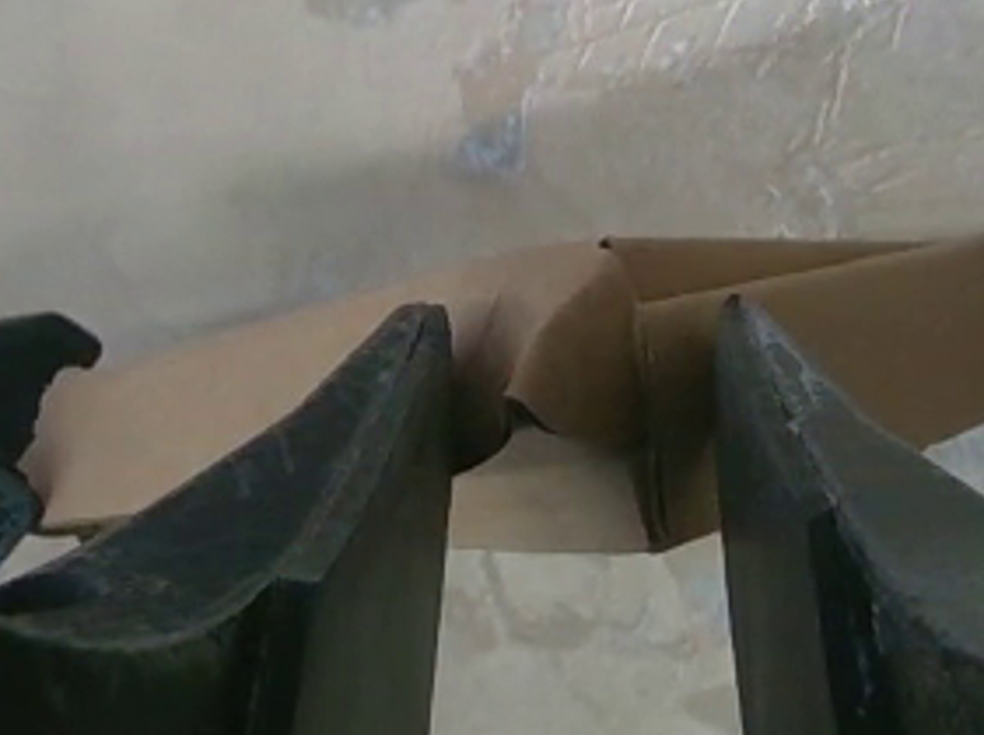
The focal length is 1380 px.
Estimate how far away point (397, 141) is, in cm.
28.5
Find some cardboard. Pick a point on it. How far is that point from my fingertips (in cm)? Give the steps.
Where the fingertips would meet: pixel (585, 341), depth: about 14.9 cm
Cardboard: pixel (583, 337), depth: about 14.0 cm
Forward = object depth - fingertip depth = 14.0 - 14.9 = -0.9 cm
Right of the fingertips: about 0.0 cm
Down from the fingertips: about -0.1 cm
Straight-line distance = sqrt(forward^2 + right^2 + down^2) = sqrt((-0.9)^2 + 0.0^2 + (-0.1)^2) = 0.9 cm
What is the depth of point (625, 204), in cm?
24.8
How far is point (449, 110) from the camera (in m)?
0.27
